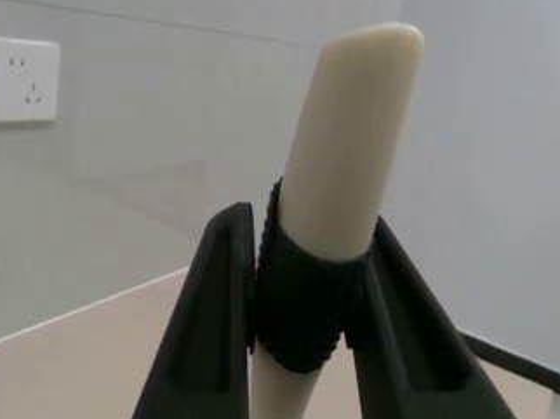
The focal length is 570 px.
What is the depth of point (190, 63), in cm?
84.4
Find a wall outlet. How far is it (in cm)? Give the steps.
Pixel: (23, 59)
Edge pixels: (21, 120), (24, 40)
Size in the image = √((24 - 21)² + (120 - 40)²) = 80 px
Actual size ≈ 8.4 cm
Depth = focal length · actual size / size in the image = 570 · 8.4 / 80 = 59.9 cm
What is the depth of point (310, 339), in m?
0.101
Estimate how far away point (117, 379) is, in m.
0.709
